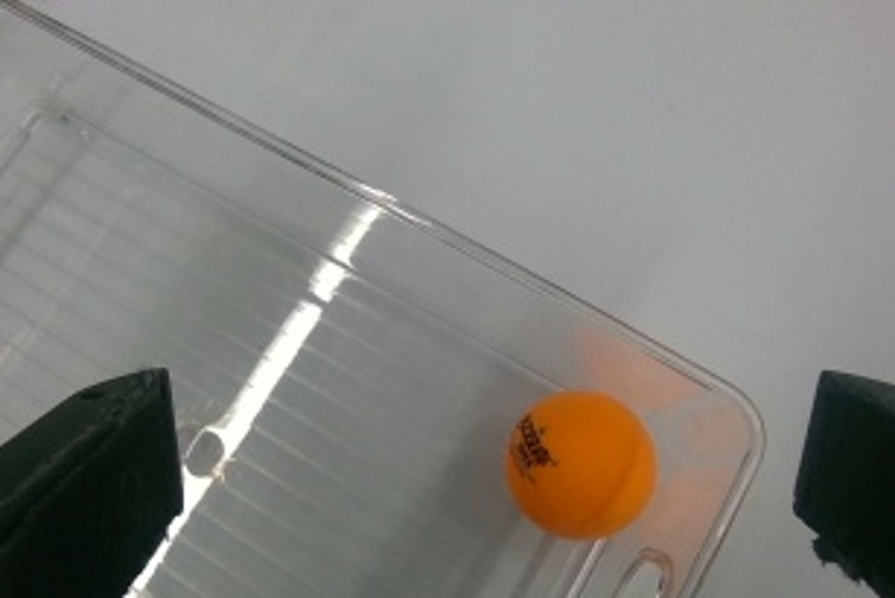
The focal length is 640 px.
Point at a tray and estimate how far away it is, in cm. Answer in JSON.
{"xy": [295, 188], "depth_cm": 23.1}
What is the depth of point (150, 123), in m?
0.242
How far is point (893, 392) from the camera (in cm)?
7.9
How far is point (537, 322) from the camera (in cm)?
21.3
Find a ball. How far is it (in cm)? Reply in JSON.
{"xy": [584, 465], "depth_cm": 15.9}
